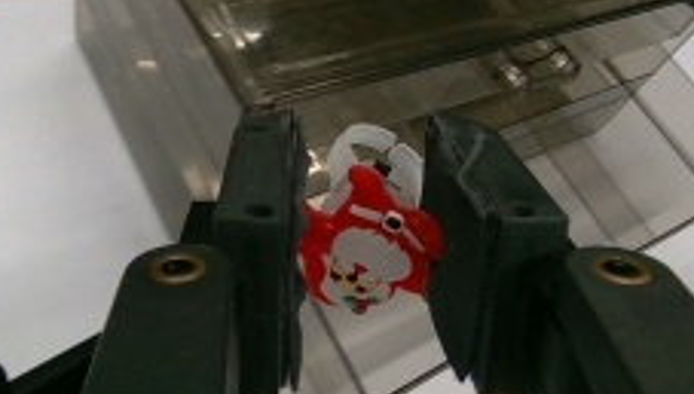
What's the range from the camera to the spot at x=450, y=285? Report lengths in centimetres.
9.4 centimetres.
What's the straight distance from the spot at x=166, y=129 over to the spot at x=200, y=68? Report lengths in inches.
1.8 inches.
